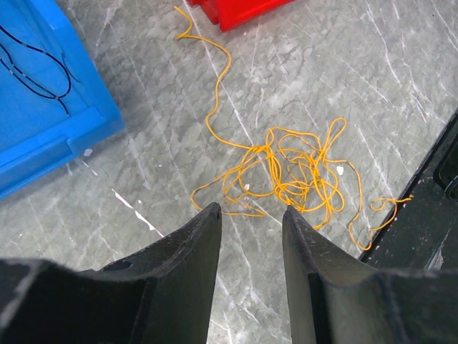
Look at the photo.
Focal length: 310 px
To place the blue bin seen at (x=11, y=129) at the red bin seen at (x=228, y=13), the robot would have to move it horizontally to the right in the image.
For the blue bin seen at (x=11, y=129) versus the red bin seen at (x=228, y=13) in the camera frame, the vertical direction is down.
